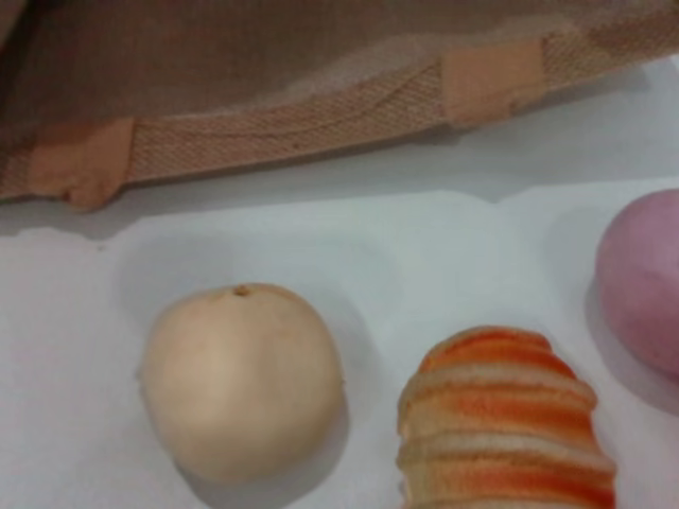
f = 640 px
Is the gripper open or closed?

I can't tell, because no gripper fingers are clearly visible in the photo.

Which is closer: point <45, 344>, the pastry @ <241, 381>?

pastry @ <241, 381>

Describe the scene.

A round beige object that looks like a bun sits beside a ridged orange and cream item, with a rounded pink object partly in view on the right. They rest on a pale surface. A brown item with a woven-looking edge and two tan patches runs across the top.

What distance separates point <79, 431> from the camera in centimetres? Just the number.

23.0

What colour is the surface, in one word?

White

depth check: point <155, 151> vs point <291, 428>, which is farther

point <155, 151>

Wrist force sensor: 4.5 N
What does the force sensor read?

The wrist force sensor reads 4.5 N.

Estimate the real-world distance between point <79, 431> and the pastry @ <241, 381>. Give it in centimetres. Just the number.

8.0

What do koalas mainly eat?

Eucalyptus leaves

